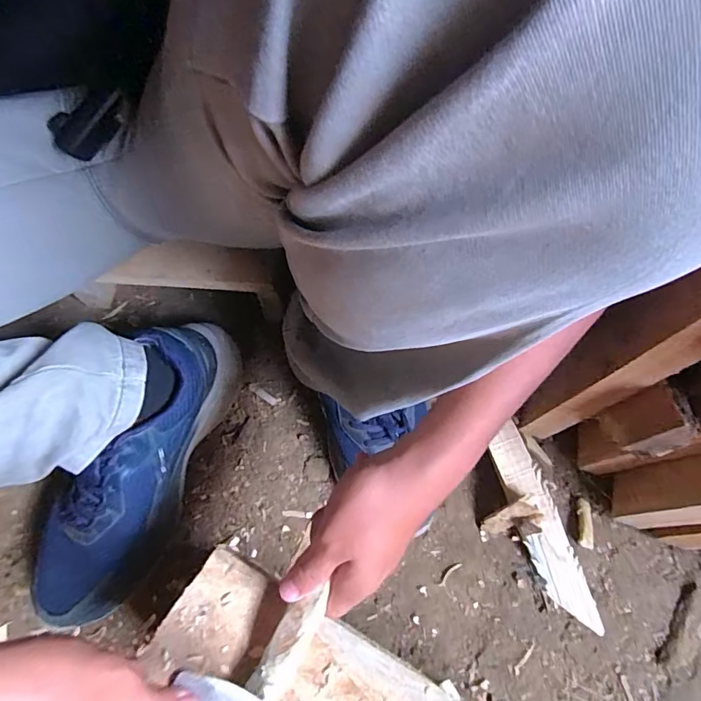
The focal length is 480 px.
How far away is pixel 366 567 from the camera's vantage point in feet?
0.927

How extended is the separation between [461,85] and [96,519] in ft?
1.506

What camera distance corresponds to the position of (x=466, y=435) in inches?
10.20

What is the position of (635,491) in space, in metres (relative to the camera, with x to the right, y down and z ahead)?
(0.268, 0.133, 0.437)

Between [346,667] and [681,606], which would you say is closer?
[346,667]

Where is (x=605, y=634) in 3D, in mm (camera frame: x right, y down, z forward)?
(236, 262, 431)

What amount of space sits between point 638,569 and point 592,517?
6.0 centimetres

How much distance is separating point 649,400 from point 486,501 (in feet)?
0.649

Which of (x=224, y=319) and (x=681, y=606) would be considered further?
(x=224, y=319)

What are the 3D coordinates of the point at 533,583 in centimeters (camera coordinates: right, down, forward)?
(17.6, 22.3, 45.0)

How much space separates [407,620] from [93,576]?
11.12 inches

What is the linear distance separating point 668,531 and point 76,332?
0.554 m

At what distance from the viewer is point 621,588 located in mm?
448

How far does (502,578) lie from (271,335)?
0.349 m

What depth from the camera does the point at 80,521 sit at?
16.63 inches

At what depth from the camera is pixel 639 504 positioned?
0.434 m

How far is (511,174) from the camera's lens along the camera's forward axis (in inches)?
3.55

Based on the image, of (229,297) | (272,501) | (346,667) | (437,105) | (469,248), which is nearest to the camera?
(437,105)

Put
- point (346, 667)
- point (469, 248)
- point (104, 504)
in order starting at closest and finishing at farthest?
1. point (469, 248)
2. point (346, 667)
3. point (104, 504)

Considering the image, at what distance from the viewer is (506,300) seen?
126 mm

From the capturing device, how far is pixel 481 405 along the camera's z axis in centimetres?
25.8

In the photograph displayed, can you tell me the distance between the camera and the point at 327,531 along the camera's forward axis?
0.279m

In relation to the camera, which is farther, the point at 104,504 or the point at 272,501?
the point at 272,501
